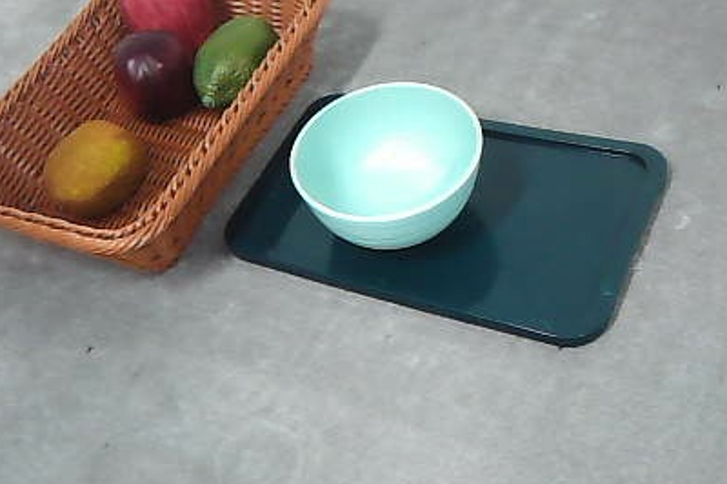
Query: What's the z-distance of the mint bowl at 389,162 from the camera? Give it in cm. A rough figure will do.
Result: 55 centimetres from the camera.
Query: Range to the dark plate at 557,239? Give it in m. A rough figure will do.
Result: It's about 0.51 metres away.
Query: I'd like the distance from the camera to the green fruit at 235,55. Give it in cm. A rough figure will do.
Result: The green fruit at 235,55 sits about 59 centimetres away.
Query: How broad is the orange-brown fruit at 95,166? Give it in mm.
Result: It's about 69 millimetres across.
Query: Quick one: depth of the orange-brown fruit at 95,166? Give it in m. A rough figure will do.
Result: 0.55 metres or so.
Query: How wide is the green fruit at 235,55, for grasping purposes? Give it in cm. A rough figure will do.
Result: Best guess: 4 centimetres.
